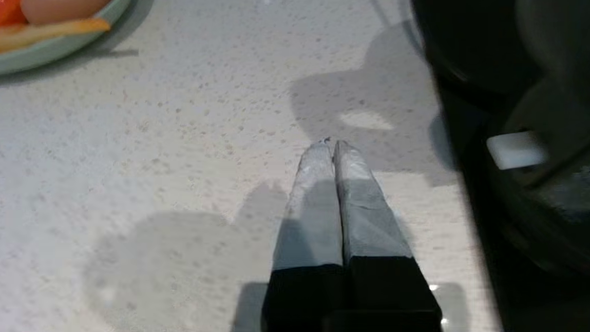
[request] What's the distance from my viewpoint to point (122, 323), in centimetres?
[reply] ~16.3 centimetres
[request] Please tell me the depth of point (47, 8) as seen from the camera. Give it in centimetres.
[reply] ~23.7 centimetres
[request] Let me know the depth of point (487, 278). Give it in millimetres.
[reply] ~183 millimetres
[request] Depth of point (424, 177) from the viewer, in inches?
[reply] ~8.5 inches
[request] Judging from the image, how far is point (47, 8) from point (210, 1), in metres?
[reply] ~0.126 metres
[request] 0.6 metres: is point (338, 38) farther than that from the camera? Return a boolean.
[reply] False
